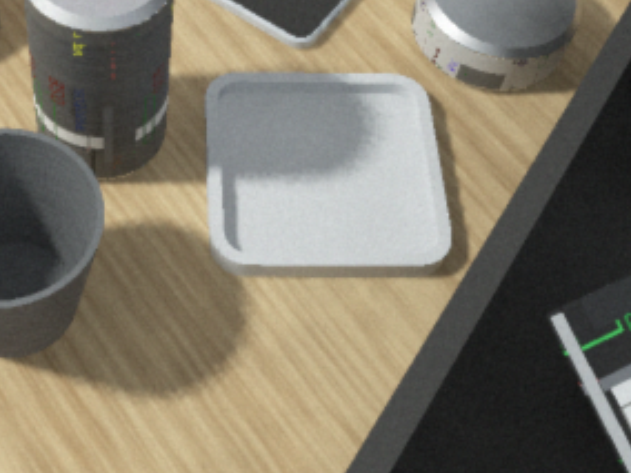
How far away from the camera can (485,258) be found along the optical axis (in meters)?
0.445

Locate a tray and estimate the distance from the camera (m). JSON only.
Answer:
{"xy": [323, 176], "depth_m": 0.594}

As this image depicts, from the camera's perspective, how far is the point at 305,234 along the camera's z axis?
575 millimetres

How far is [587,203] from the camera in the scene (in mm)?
609

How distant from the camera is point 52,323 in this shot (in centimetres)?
49.8

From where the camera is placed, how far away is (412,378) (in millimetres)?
416

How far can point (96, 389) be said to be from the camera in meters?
0.522

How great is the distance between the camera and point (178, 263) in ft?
1.839

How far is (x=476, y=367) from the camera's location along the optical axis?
1.815 feet

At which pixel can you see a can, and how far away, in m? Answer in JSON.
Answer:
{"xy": [494, 14], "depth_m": 0.622}
